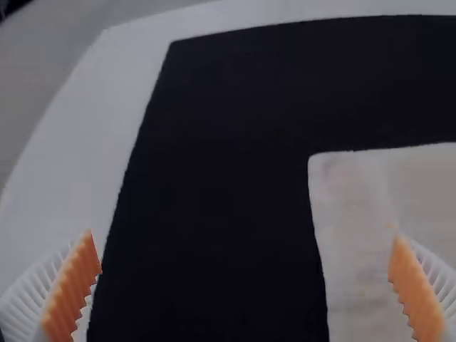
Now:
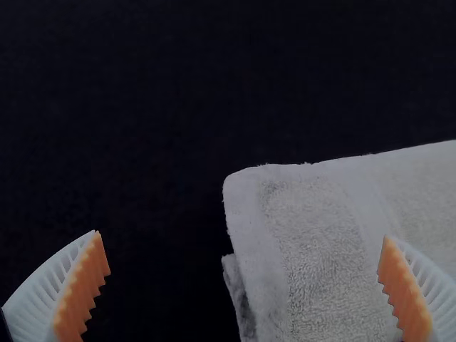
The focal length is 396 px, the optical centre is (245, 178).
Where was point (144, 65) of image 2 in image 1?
[280, 215]
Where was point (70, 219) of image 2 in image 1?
[228, 322]
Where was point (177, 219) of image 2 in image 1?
[301, 326]
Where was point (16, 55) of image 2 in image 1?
[170, 189]
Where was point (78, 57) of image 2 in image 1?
[227, 201]
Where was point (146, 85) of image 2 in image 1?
[282, 231]
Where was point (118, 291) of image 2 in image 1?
out of view
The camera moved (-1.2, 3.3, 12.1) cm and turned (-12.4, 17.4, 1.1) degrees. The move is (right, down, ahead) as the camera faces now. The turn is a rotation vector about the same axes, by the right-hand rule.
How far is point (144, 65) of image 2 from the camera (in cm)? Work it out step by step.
Match in image 1: (280, 215)
Lens distortion: too large to triangulate
Estimated depth ≈ 26.8 cm
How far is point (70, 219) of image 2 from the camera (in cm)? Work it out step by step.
Match in image 1: (228, 322)
Lens distortion: too large to triangulate
Estimated depth ≈ 20.8 cm
